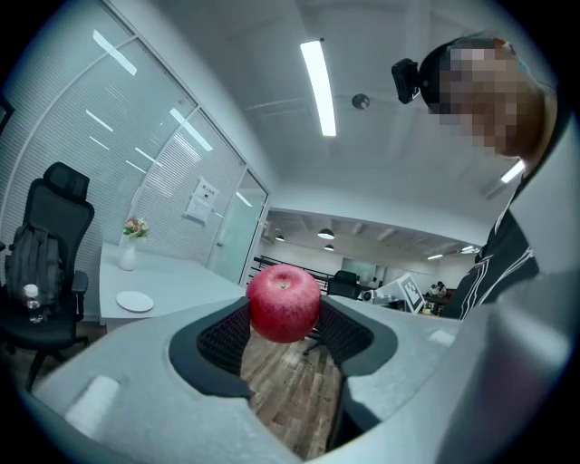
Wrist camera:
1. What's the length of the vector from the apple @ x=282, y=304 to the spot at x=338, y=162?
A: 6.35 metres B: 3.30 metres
B
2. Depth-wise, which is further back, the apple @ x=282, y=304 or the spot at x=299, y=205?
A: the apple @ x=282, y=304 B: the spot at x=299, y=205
B
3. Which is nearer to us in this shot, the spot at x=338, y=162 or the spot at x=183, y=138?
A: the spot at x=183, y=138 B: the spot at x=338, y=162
A
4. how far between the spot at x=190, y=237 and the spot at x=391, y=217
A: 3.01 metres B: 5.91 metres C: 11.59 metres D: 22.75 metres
A
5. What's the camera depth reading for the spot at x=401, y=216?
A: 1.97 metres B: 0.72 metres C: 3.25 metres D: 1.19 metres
A
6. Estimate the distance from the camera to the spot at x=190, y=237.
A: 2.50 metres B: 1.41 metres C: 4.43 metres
B
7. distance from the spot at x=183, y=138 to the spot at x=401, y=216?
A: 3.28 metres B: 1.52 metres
A
